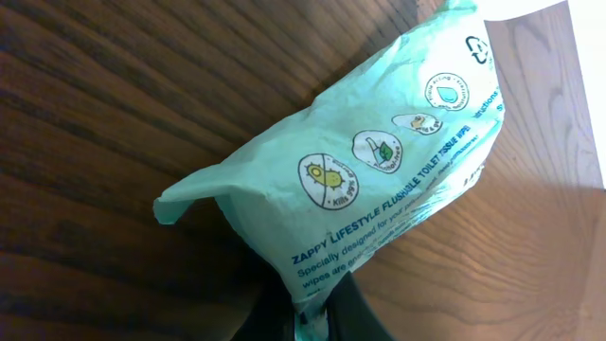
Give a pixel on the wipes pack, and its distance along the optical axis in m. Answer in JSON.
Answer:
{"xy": [380, 180], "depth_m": 0.077}

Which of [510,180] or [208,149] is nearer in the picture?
[208,149]

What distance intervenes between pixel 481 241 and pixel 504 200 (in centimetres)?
4.6

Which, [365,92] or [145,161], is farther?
[365,92]

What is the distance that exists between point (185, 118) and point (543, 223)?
0.40 m

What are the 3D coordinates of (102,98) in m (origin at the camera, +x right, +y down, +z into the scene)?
(-0.040, -0.015, 0.062)

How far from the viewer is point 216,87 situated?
0.253ft

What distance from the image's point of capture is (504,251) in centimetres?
25.3

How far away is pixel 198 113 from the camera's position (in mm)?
75

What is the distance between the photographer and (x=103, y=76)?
0.06 meters

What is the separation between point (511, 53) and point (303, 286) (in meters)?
0.23

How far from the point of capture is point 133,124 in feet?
0.22

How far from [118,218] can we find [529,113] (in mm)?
298

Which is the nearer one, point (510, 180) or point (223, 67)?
point (223, 67)

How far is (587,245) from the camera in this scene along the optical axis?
0.57 metres

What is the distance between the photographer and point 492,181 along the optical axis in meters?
0.21

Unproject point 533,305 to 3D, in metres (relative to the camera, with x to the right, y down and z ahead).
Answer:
(0.268, 0.157, 0.349)

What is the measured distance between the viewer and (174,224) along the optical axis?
75 millimetres
